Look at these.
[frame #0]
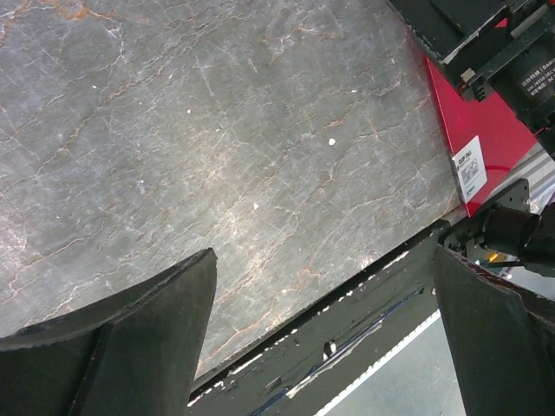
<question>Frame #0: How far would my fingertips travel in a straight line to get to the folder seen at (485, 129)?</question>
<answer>420 mm</answer>
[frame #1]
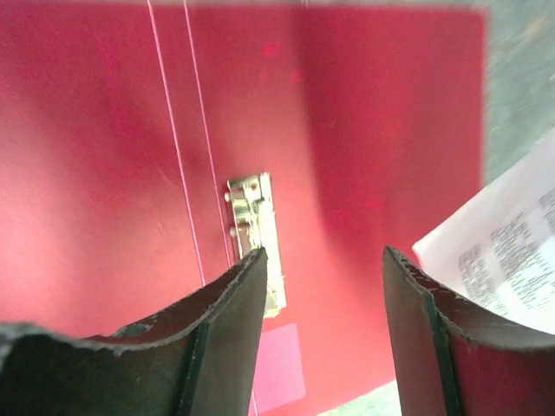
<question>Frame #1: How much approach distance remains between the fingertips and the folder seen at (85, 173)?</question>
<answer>69 mm</answer>
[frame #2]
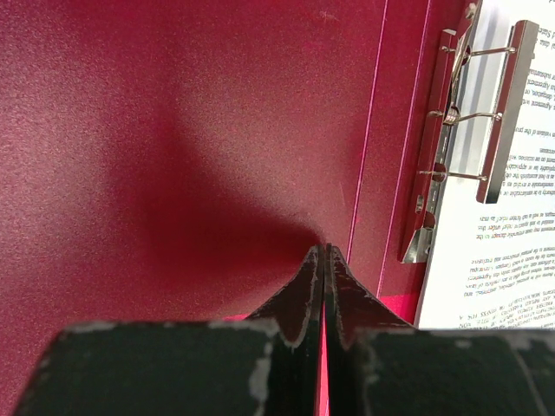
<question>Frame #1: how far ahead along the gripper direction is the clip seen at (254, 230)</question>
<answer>75 mm</answer>
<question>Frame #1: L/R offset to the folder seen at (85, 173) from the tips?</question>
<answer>135 mm to the left</answer>
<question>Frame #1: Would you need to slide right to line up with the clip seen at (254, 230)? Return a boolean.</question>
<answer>False</answer>
